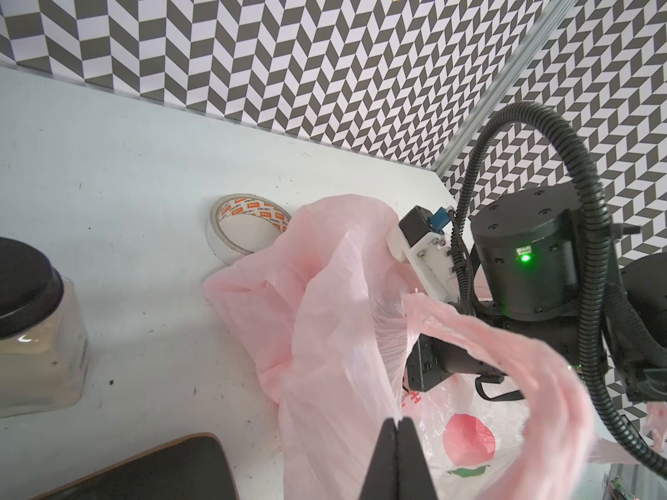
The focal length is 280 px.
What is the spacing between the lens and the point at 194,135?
0.418m

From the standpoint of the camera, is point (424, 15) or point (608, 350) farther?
point (424, 15)

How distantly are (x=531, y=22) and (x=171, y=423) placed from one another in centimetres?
83.6

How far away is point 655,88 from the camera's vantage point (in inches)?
16.59

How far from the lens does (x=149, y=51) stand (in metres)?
0.403

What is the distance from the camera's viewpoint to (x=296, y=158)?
48.2 cm

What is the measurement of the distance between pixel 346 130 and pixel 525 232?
50.3cm

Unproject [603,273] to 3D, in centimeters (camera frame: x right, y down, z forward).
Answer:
(13.6, 1.1, 11.8)

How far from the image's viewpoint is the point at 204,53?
0.420 m

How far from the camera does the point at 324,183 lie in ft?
1.567

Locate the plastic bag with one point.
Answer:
(340, 303)

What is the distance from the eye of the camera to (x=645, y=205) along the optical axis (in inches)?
17.20

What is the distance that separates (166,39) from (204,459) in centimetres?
43.1

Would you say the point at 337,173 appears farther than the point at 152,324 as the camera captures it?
Yes

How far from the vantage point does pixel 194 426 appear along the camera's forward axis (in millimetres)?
223

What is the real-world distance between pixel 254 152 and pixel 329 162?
132mm

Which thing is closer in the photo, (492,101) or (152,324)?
(152,324)

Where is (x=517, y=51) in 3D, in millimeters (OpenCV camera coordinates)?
(408, -414, 584)
